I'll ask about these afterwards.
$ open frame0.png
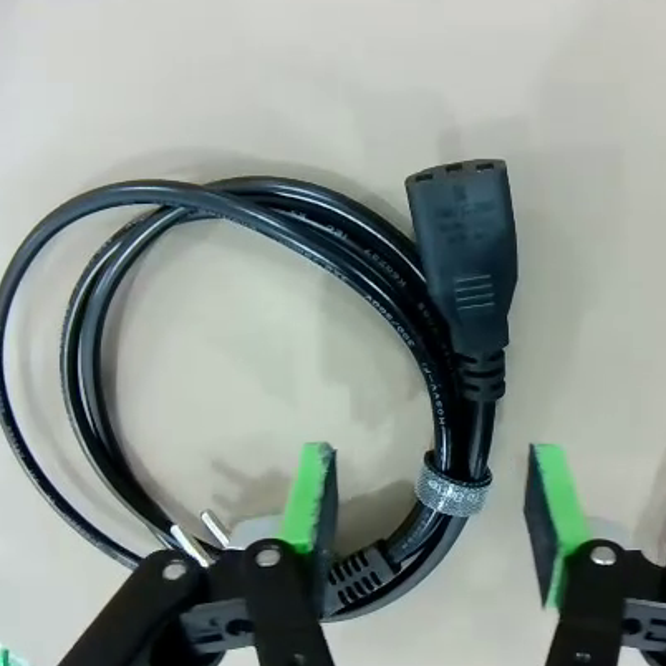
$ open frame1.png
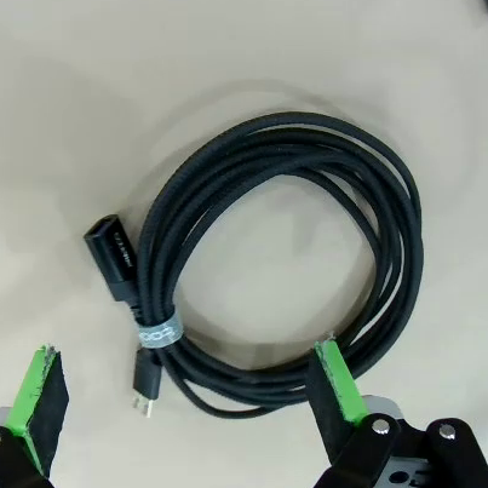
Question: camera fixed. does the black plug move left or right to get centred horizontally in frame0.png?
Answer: left

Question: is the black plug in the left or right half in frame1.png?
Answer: left

